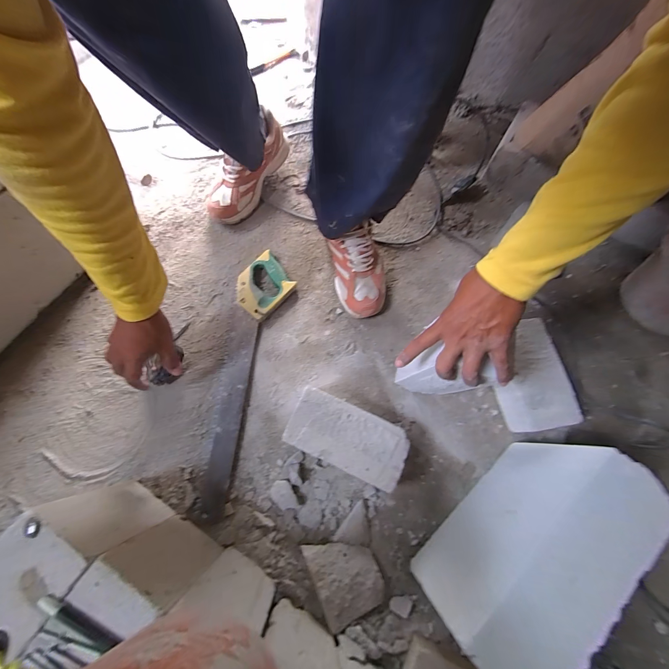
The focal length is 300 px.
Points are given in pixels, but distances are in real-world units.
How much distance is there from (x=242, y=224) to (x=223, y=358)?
340 millimetres

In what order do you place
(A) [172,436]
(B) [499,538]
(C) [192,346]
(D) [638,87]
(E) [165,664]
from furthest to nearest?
(C) [192,346], (A) [172,436], (B) [499,538], (D) [638,87], (E) [165,664]

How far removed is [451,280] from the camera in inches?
26.61

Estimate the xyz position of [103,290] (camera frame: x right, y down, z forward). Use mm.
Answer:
(-293, -56, 375)

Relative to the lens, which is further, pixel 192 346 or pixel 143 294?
pixel 192 346

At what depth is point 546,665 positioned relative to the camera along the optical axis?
302 millimetres

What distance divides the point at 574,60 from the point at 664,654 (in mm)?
1184

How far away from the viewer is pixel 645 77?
8.60 inches

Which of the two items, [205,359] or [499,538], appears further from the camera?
[205,359]

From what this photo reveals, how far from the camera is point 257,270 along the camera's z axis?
668mm

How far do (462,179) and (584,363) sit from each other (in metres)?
0.535

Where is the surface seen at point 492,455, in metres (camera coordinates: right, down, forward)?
(0.292, 0.223, 0.545)

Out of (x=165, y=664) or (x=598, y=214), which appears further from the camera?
(x=598, y=214)

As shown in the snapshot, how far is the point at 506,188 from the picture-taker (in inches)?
30.26

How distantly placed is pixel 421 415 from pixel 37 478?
699 millimetres

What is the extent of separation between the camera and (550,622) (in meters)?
0.315

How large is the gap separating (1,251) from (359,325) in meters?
0.654

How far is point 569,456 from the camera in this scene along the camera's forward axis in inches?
15.99

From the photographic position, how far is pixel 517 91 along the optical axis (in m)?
0.819

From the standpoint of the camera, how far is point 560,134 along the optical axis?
60.1 centimetres

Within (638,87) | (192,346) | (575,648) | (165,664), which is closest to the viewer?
(165,664)

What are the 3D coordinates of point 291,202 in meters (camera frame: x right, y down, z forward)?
(-0.109, -0.334, 0.748)

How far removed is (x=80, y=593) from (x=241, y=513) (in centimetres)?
22.2
